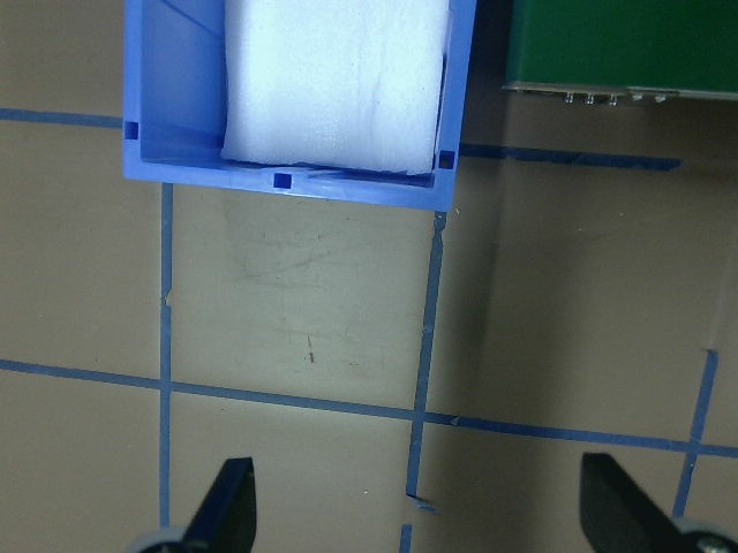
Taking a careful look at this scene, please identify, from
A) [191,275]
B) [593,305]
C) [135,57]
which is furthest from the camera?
[191,275]

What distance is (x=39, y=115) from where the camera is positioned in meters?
0.461

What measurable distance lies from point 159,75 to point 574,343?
1.237ft

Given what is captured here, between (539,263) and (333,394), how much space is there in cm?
21.5

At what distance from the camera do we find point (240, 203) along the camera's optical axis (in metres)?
0.459

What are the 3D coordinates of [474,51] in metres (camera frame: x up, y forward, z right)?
(0.175, 0.416, 0.078)

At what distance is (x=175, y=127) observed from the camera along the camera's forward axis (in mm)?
361

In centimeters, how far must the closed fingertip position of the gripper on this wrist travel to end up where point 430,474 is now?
35.6

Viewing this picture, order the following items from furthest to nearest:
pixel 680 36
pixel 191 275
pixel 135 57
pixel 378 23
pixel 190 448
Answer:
pixel 190 448 > pixel 191 275 > pixel 378 23 > pixel 680 36 > pixel 135 57

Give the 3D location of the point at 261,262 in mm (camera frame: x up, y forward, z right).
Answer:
(12, 467, -99)

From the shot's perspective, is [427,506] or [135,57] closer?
[135,57]

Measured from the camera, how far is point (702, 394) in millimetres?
453

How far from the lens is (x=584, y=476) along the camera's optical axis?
14.3 centimetres

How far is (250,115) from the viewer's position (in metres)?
0.420

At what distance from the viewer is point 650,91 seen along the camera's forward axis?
35.2 cm

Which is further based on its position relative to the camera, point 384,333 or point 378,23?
point 384,333

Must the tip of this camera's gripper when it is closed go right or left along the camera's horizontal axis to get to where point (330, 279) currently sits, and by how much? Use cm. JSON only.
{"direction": "left", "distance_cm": 5.0}

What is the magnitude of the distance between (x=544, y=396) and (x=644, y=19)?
11.82 inches

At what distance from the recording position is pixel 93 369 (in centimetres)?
50.4

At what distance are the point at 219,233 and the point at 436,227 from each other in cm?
18.8

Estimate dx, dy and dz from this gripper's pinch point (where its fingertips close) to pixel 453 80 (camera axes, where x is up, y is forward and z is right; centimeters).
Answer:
(16.8, 13.8, 3.3)

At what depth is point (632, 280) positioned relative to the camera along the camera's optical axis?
1.443 ft

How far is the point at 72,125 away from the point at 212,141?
14.4cm

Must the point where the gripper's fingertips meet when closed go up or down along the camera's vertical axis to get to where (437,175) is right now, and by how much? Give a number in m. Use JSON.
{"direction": "up", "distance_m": 0.116}

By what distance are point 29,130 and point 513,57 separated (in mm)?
410

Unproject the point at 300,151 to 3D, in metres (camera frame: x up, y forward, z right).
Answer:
(0.098, 0.421, -0.058)

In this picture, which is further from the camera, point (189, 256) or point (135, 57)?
point (189, 256)
